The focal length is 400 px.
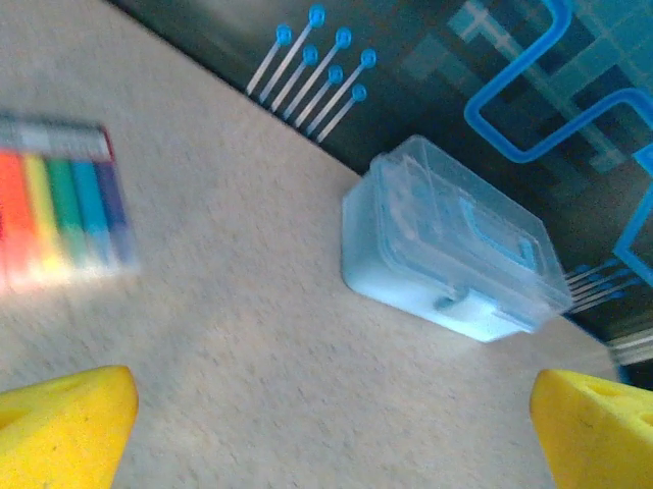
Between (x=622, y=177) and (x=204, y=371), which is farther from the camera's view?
(x=622, y=177)

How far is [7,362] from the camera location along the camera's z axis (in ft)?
0.750

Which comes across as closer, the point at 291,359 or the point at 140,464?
the point at 140,464

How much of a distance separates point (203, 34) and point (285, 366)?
1.251ft

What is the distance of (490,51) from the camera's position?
0.439m

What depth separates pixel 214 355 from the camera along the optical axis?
1.000ft

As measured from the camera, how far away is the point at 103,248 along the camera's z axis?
0.921 ft

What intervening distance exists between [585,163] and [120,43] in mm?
584

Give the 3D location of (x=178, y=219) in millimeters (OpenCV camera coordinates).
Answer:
(-129, -21, 344)

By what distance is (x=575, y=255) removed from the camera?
2.161 ft

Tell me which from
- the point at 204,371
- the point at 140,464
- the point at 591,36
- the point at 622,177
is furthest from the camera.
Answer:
the point at 622,177

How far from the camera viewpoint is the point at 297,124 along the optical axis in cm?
52.9

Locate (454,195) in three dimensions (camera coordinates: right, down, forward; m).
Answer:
(0.132, -0.050, 0.410)

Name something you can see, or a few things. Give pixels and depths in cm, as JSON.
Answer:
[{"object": "case", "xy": [61, 209], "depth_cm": 27.5}, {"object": "box", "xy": [449, 256], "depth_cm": 38.7}]

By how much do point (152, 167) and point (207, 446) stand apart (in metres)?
0.237

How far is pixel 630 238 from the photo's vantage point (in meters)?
0.620

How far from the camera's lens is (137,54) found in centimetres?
41.4

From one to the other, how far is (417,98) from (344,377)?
340 mm
